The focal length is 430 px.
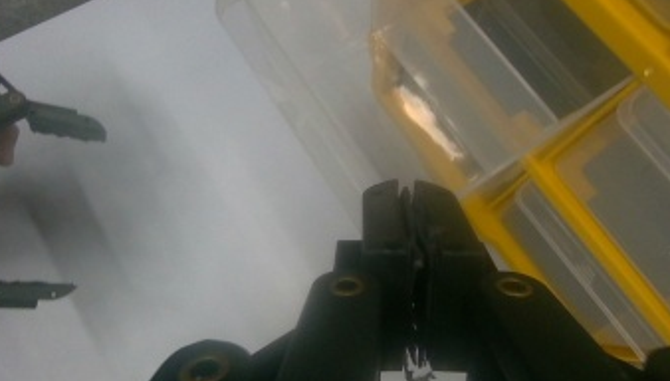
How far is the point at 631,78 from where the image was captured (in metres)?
0.145

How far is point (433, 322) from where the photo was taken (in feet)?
0.258

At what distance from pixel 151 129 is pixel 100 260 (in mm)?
111

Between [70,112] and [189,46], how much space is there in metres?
0.148

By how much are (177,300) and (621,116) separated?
30.1 centimetres

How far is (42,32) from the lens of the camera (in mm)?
393

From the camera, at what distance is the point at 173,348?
0.314 meters

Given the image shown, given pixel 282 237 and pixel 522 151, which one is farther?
pixel 282 237

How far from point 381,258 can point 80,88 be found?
38.7cm

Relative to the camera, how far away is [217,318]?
1.048 ft

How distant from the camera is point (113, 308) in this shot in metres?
0.324

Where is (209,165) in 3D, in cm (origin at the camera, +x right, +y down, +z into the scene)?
(-10.1, -2.0, 35.5)

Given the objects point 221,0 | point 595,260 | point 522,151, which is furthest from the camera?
point 595,260

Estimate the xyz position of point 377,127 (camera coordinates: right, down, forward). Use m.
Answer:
(0.036, -0.052, 0.360)

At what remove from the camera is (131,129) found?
366 mm

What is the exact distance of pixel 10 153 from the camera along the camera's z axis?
272 millimetres

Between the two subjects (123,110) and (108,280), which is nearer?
(108,280)

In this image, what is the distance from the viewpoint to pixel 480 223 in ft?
1.013

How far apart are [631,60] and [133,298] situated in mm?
334

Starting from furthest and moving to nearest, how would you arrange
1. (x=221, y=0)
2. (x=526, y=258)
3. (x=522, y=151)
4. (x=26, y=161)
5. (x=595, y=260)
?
(x=26, y=161) → (x=526, y=258) → (x=595, y=260) → (x=221, y=0) → (x=522, y=151)

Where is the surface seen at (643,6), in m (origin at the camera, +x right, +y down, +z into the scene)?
(0.100, -0.060, 0.134)

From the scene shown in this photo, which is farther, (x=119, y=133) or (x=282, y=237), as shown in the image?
(x=119, y=133)

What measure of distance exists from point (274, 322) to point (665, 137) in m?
0.262
